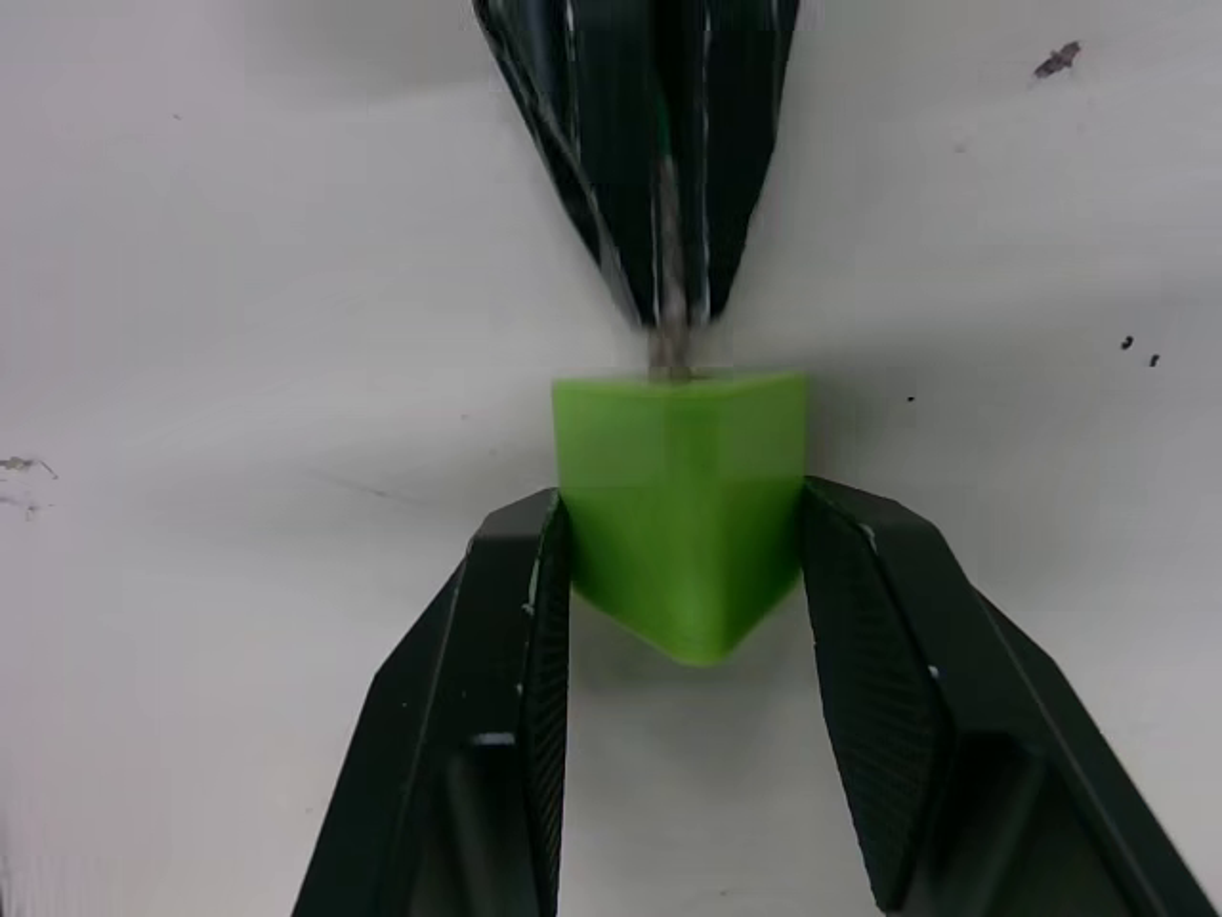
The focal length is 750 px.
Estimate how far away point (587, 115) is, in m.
0.081
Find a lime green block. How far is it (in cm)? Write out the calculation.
Location: (680, 472)
Edges: (679, 383), (686, 662)
Span in the image = sqrt((686 - 679)^2 + (662 - 383)^2) = 279 px
Real span: about 3.1 cm
Depth = focal length * real span / span in the image = 750 * 3.1 / 279 = 8.3 cm
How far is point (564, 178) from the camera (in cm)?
9.2
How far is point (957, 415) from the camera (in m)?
0.098
